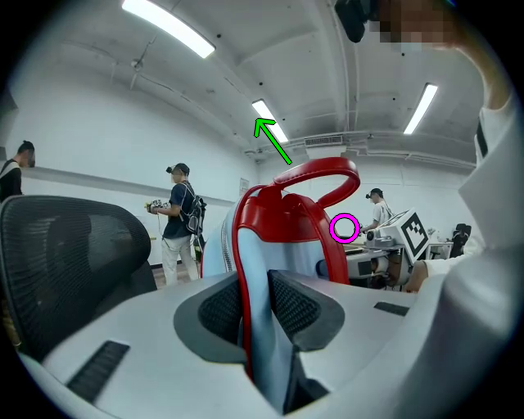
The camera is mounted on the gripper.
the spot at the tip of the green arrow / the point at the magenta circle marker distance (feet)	11.9
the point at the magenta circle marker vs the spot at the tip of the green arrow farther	point at the magenta circle marker
